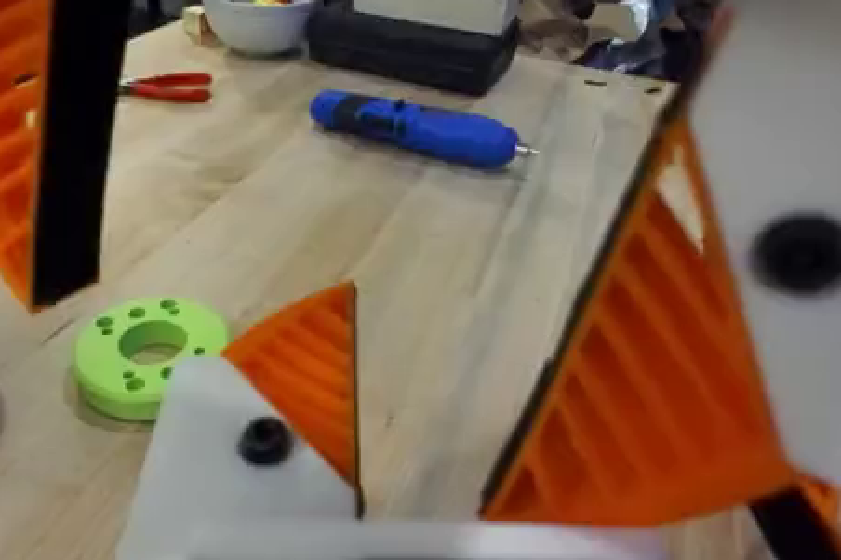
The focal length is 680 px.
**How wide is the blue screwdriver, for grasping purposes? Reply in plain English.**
It measures about 1.8 in.

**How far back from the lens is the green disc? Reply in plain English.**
It's roughly 15.9 in from the lens.

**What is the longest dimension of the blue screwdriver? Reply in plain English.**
Maybe 8.4 in.

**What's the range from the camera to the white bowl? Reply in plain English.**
Close to 31.5 in.

